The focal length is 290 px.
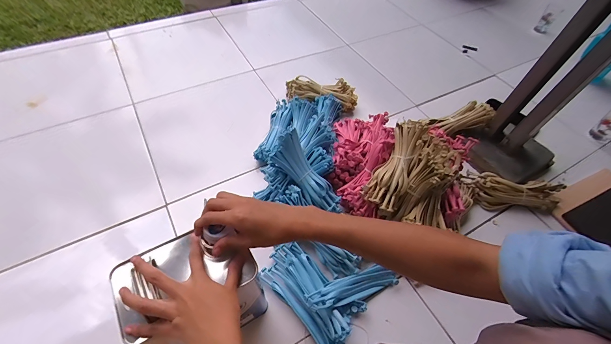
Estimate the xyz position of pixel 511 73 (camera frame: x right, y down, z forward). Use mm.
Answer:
(722, -345, 1019)

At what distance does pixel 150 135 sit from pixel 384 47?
96.6 cm

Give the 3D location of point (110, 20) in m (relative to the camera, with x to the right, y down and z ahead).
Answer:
(-1.036, -0.804, 1.546)

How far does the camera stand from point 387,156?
624 millimetres

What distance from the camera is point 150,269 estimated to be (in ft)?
1.14

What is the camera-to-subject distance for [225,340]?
0.27 metres

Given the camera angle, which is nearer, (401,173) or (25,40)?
(401,173)

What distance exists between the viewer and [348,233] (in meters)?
0.34

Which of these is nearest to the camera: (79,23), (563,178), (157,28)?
(563,178)

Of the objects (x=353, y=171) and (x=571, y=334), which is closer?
(x=571, y=334)

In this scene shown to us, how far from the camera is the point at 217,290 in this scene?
1.088ft

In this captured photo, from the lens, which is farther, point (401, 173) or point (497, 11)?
point (497, 11)

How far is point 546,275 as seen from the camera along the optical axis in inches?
9.28

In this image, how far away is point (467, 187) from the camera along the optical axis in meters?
0.70

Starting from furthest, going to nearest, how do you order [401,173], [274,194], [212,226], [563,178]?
[563,178] → [274,194] → [401,173] → [212,226]

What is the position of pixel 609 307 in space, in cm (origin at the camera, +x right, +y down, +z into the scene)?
(21.2, 9.4, 20.4)

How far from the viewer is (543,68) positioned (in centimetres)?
65.5

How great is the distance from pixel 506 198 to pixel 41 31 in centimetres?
205.8

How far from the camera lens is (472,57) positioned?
44.49 inches

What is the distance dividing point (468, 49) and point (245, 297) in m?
1.17

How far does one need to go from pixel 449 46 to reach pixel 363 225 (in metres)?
1.06

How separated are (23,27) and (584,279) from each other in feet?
7.02

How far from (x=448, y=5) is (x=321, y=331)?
4.957 ft
